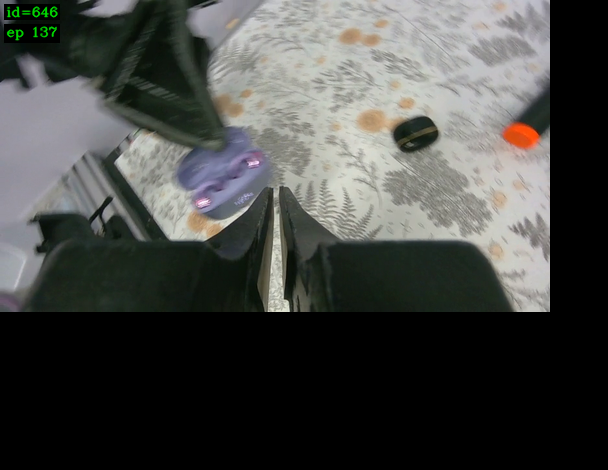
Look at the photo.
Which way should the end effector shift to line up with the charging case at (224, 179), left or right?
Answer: left
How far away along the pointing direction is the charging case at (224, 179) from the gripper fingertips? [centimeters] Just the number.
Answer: 3.5
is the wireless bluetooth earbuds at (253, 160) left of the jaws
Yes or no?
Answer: yes
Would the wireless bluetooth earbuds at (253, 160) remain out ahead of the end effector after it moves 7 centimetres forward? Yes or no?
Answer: no
